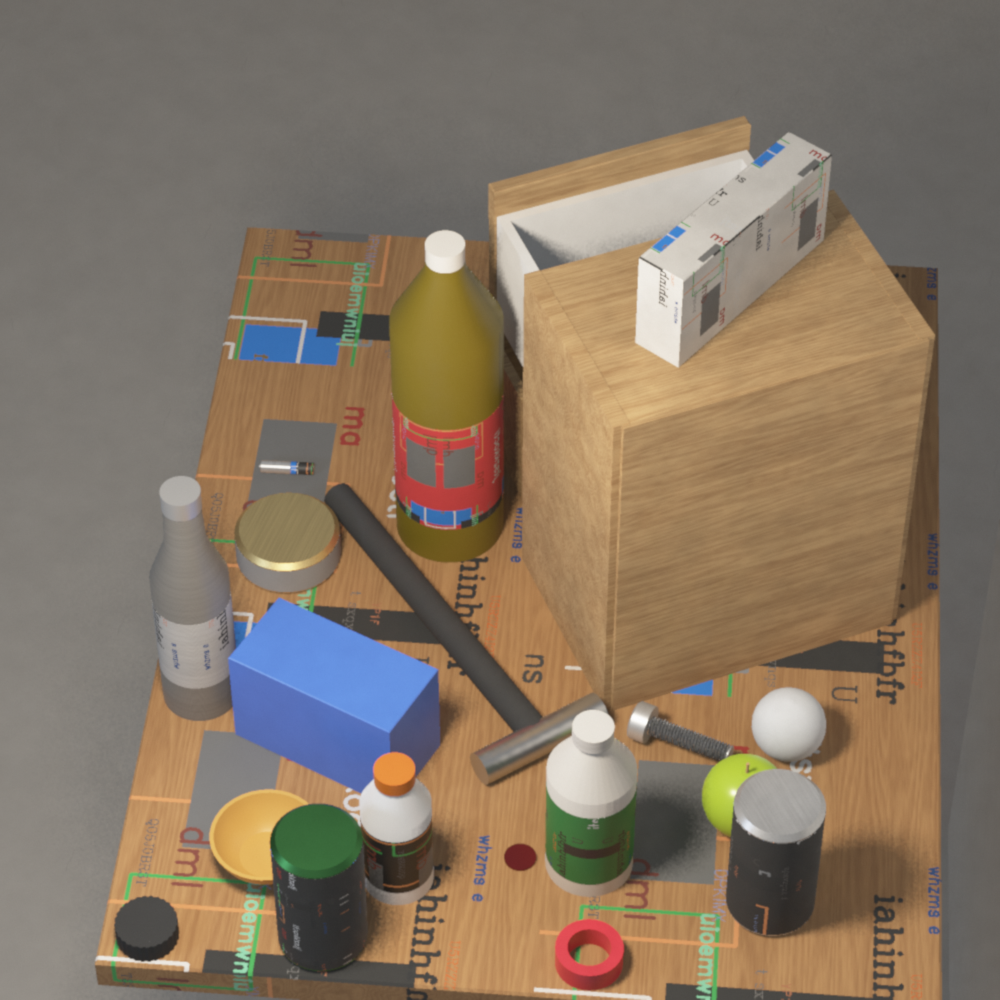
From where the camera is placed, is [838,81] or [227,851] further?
[838,81]

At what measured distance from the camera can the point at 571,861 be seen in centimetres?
238.7

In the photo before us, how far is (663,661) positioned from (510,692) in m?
0.121

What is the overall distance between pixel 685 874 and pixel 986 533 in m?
1.433

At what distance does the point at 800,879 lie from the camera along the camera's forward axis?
2.341 m

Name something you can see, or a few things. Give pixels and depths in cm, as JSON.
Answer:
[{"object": "can", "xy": [287, 542], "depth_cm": 260.7}]

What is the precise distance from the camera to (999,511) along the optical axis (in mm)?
3798

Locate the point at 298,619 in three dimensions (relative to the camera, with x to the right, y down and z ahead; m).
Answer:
(-0.153, 0.091, 2.475)

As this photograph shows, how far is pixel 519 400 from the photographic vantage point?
259.6 cm

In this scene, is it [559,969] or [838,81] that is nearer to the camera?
[559,969]

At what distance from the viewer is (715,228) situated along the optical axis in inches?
91.20

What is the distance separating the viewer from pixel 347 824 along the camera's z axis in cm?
230.8

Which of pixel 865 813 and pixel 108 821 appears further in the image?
pixel 108 821

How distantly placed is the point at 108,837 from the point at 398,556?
3.227 feet

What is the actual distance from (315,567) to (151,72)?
73.73 inches

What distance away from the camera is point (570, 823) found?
7.724 ft

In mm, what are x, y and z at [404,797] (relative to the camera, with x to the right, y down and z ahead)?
(-69, 214, 2335)

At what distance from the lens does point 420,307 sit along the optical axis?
2.462m
